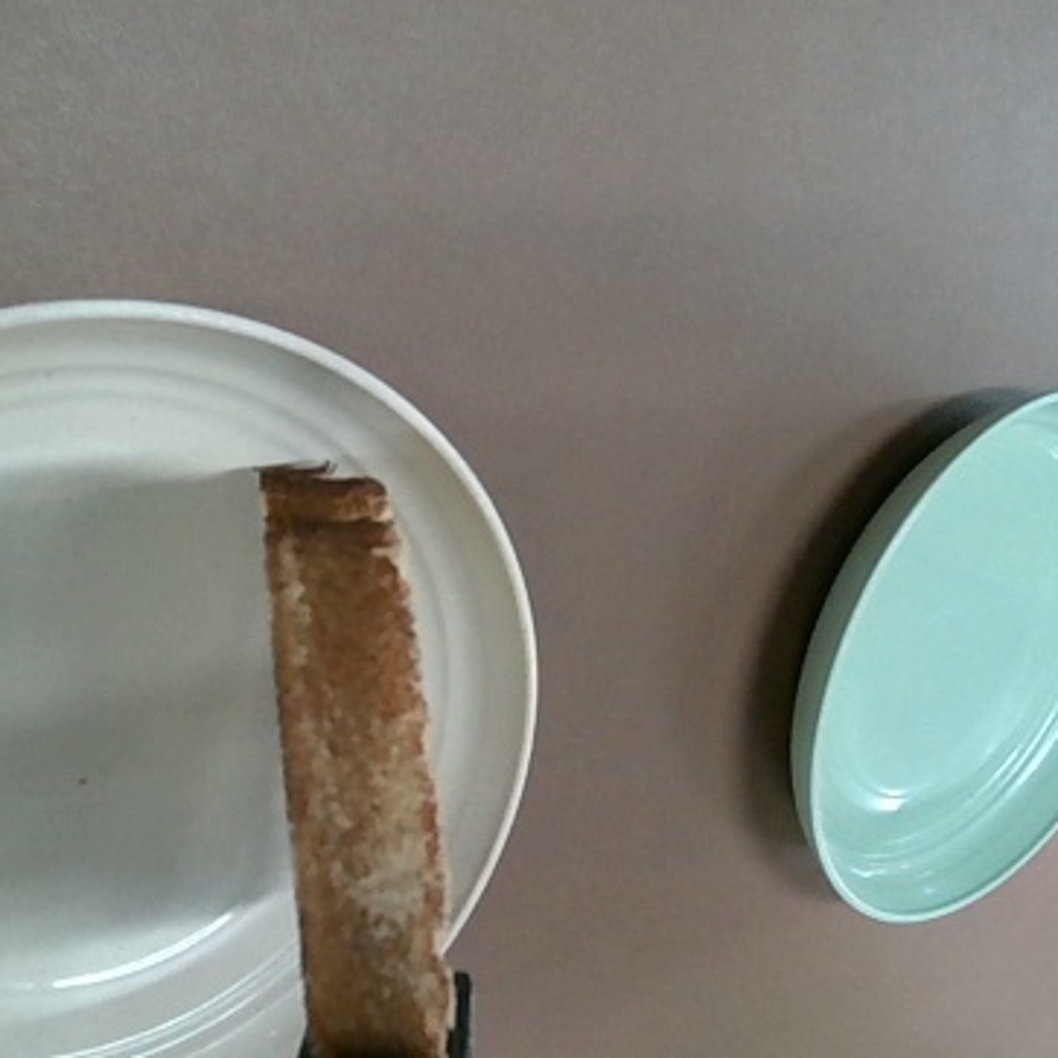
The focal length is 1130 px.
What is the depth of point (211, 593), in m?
0.25
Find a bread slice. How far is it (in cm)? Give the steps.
Position in the image: (351, 695)
Opposite edges: (287, 784), (429, 770)
Span in pixels = sqrt((429 - 287)**2 + (784 - 770)**2) = 143 px
Actual span ~ 1.5 cm
Depth = focal length * actual span / span in pixels = 1130 * 1.5 / 143 = 11.9 cm
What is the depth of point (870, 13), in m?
0.30
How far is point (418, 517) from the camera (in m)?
0.26
